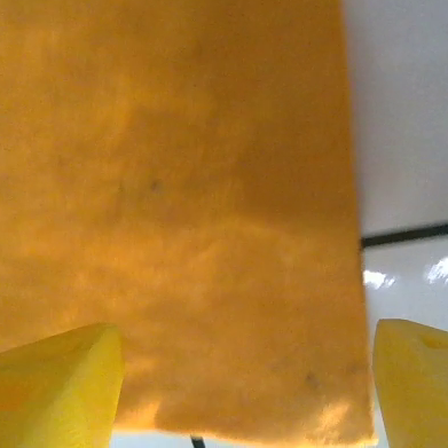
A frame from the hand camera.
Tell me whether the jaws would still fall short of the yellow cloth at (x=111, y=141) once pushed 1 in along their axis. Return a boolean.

True

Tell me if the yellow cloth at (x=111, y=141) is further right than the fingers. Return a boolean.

False

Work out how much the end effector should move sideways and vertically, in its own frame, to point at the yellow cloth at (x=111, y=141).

Left: 1.4 in; up: 1.1 in

